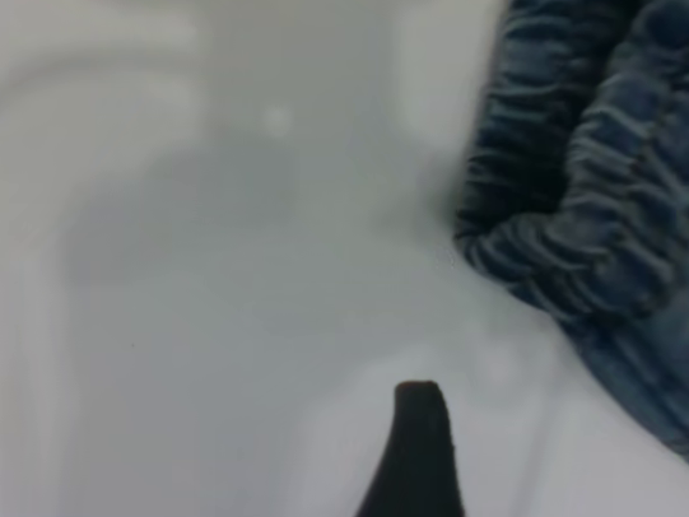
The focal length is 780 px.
1. Checking: how far is point (x=156, y=357) from my camera right now?
A) 10.4 cm
B) 42.3 cm
C) 21.0 cm
C) 21.0 cm
2. How far does the camera sit from point (x=306, y=110)?
A) 6.8 cm
B) 11.7 cm
C) 20.3 cm
C) 20.3 cm
3. What's the depth to point (x=386, y=362)?
A) 10.8 cm
B) 44.6 cm
C) 22.0 cm
D) 5.3 cm
C) 22.0 cm
4. Checking: how far is point (x=349, y=125) from my camera right now?
A) 83.3 cm
B) 41.4 cm
C) 20.6 cm
C) 20.6 cm
